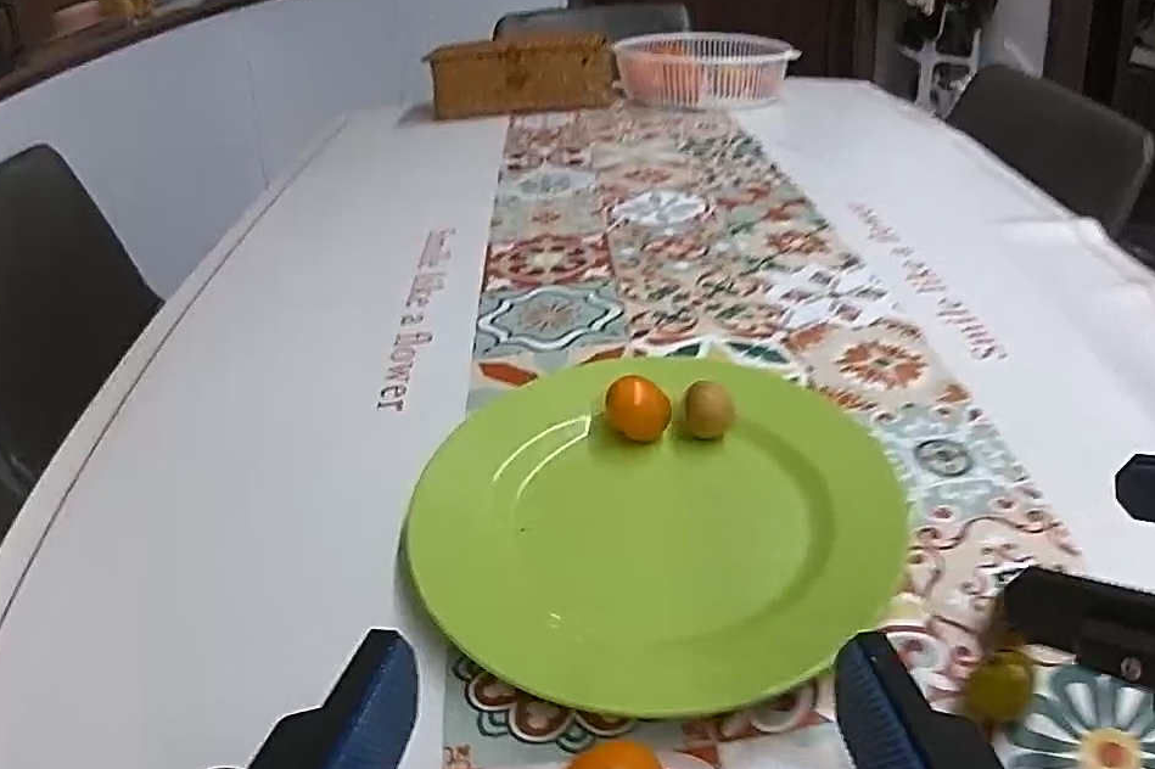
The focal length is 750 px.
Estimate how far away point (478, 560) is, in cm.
31.2
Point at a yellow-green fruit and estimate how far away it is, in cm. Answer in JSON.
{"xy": [999, 689], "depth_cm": 23.9}
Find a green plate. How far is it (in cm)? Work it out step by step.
Location: (584, 573)
Edges: (402, 538), (909, 538)
Size in the image = 909 − 402 = 507 px
Actual size ≈ 21.7 cm
Distance = focal length × actual size / size in the image = 750 × 21.7 / 507 = 32.1 cm
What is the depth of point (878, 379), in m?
0.429
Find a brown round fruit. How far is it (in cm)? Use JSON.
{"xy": [706, 408], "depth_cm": 36.8}
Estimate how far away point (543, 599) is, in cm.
30.3
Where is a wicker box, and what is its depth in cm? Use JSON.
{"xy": [519, 72], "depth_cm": 93.9}
